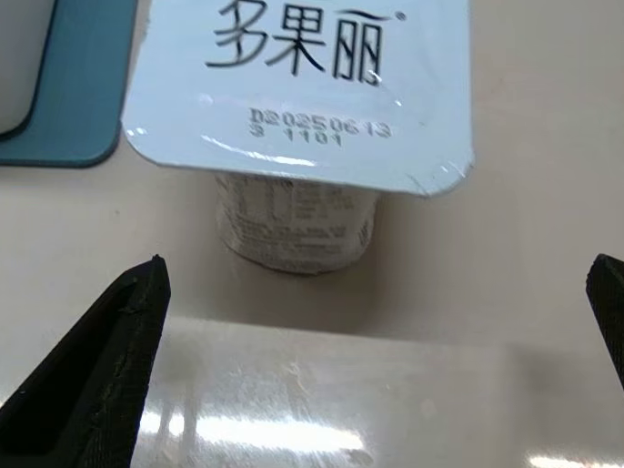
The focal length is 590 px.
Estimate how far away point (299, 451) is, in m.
0.148
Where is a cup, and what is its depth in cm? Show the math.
Location: (299, 94)
Edges: (123, 125), (471, 125)
Span in pixels = 471 - 123 = 348 px
True span ≈ 6.8 cm
Depth = focal length · true span / span in pixels = 590 · 6.8 / 348 = 11.5 cm
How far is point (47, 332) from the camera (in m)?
0.154
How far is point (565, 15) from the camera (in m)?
0.214
